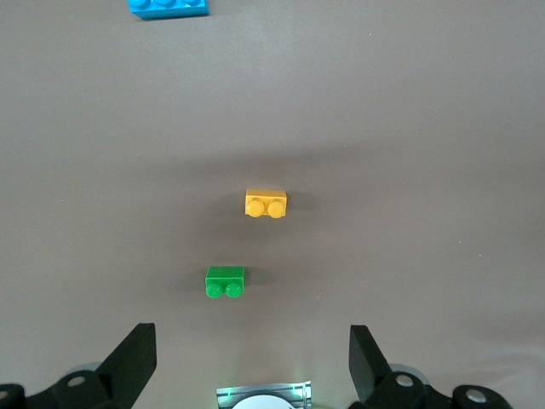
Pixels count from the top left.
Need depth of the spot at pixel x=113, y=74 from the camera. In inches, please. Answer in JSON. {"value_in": 18.4}
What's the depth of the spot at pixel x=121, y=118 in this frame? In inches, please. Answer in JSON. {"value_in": 19.2}
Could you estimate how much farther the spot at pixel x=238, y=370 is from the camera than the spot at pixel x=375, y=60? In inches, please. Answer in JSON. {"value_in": 7.0}
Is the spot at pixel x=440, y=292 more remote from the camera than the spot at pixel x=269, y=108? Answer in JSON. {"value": true}
